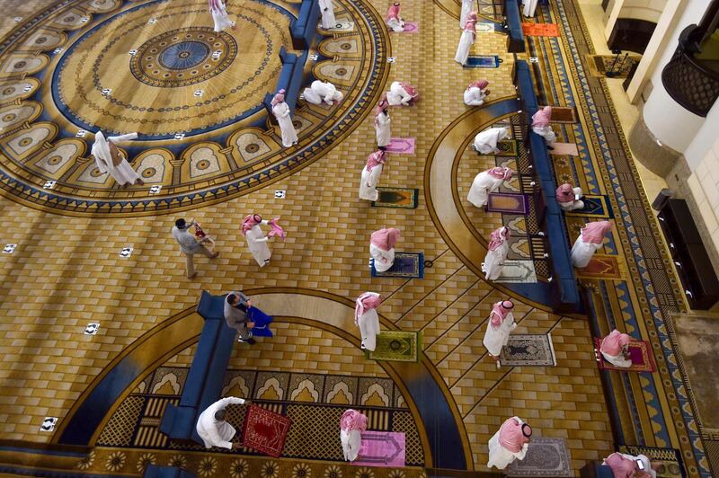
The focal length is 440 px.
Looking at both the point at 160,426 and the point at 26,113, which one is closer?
the point at 160,426

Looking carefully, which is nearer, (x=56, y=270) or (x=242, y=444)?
(x=242, y=444)

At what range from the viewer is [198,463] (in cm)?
550

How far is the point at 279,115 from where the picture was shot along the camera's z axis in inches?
313

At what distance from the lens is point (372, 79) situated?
9742 millimetres

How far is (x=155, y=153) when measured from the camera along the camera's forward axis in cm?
864

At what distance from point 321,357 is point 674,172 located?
6.80 meters

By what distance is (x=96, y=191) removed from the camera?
814cm

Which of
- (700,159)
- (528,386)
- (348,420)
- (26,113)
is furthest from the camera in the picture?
(26,113)

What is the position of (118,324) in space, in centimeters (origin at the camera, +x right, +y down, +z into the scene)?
(-359, 128, 658)

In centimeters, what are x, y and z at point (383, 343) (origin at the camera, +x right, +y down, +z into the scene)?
(34, 148, 624)

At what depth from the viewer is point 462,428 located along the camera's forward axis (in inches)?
221

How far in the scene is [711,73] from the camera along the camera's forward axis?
6.63 meters

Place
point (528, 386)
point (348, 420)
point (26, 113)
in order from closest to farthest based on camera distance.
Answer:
1. point (348, 420)
2. point (528, 386)
3. point (26, 113)

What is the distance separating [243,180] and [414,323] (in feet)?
13.5

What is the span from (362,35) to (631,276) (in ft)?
26.0

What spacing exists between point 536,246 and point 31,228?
8611mm

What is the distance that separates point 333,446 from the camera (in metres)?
5.57

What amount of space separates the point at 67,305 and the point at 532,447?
6927mm

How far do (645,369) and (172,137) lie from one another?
29.6ft

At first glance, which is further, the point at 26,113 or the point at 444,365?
the point at 26,113

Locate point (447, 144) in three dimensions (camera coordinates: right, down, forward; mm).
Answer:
(1672, -1809, 8445)

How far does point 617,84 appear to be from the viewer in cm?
972
